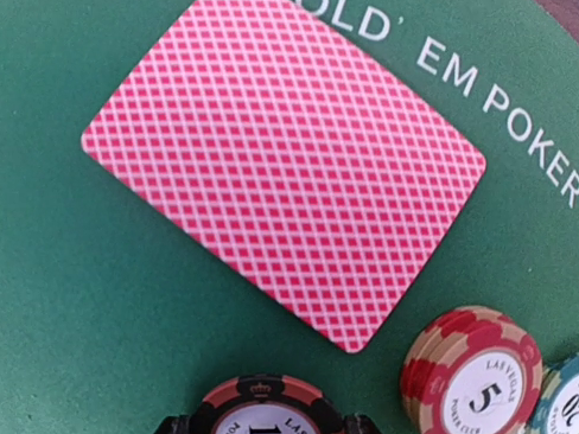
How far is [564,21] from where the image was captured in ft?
0.38

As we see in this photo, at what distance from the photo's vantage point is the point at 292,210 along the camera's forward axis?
0.312 feet

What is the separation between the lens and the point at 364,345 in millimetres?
101

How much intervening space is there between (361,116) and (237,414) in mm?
77

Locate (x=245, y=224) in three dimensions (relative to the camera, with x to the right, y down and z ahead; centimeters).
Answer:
(-1.0, 0.2, 9.4)

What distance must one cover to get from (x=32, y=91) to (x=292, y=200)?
0.08 m

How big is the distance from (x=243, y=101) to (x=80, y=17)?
5.6cm

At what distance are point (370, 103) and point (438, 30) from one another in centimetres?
3.6

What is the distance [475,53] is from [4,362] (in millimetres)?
165

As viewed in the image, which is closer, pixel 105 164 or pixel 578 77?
pixel 105 164

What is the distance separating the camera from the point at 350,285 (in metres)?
0.10

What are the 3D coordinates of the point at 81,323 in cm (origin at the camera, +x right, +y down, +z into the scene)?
(-5.4, 2.8, 9.2)

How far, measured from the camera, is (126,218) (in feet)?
0.31

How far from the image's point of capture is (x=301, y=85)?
96mm

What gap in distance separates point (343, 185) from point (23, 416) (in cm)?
11.2

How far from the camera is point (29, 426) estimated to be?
8.9 cm

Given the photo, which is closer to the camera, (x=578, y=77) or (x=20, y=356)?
(x=20, y=356)

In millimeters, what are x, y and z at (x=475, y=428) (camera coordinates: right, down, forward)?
(51, 56, 90)

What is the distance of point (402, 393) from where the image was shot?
9.8cm

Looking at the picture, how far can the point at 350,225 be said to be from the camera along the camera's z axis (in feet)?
0.32
